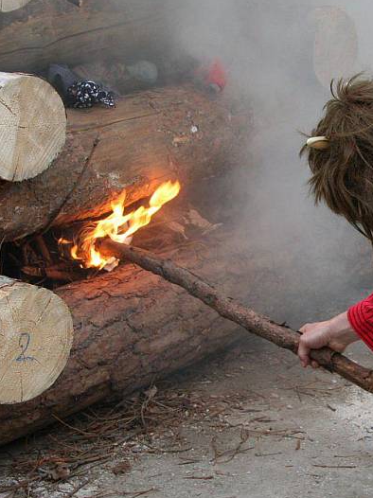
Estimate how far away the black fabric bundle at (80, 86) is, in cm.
396.9
